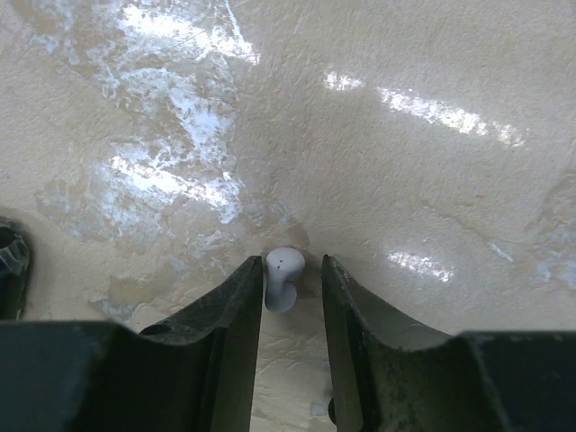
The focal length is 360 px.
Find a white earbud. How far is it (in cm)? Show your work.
Pixel: (284, 261)
Opposite edges: (284, 312), (285, 248)
Apparent span = √((285 - 284)² + (312 - 248)²) = 64 px
True span ≈ 2.8 cm
Depth = focal length · true span / apparent span = 360 · 2.8 / 64 = 15.7 cm
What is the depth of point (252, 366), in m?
0.098
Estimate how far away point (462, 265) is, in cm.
14.4
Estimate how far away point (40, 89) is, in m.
0.147
